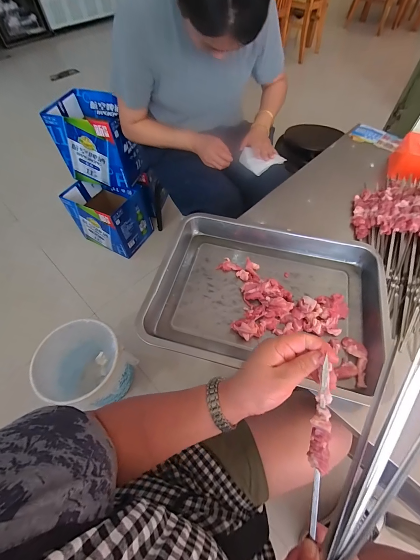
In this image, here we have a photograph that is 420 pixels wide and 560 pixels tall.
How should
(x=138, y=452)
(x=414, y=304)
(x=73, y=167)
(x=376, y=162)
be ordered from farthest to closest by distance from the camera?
(x=73, y=167) → (x=376, y=162) → (x=414, y=304) → (x=138, y=452)

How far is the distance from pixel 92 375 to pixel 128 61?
1.027 m

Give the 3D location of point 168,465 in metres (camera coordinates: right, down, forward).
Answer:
(-0.064, 0.287, 0.393)

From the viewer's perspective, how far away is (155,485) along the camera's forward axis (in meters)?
0.370

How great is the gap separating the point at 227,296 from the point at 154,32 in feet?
2.285

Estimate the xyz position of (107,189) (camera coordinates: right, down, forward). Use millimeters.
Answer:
(-489, -433, 1212)

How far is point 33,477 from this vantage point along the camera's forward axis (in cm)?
15.8

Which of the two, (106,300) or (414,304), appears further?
(106,300)

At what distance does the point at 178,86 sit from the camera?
0.741 meters

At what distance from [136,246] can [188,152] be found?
551 millimetres

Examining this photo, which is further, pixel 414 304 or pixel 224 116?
pixel 224 116

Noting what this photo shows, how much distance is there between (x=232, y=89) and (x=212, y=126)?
0.379 ft

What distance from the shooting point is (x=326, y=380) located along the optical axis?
0.896 feet

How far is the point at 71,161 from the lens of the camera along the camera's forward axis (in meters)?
1.025

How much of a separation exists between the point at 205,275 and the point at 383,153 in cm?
63.6

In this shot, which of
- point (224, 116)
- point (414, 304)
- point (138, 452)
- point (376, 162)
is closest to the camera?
point (138, 452)

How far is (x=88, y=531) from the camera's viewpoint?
153 millimetres

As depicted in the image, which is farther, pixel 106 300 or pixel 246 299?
pixel 106 300

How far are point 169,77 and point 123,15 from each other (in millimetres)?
157

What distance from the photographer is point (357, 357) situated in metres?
0.402

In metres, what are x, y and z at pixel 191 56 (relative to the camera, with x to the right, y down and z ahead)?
(-0.049, -0.604, 0.687)

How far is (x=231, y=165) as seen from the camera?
78.8cm

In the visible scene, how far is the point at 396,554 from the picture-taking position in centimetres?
36.8
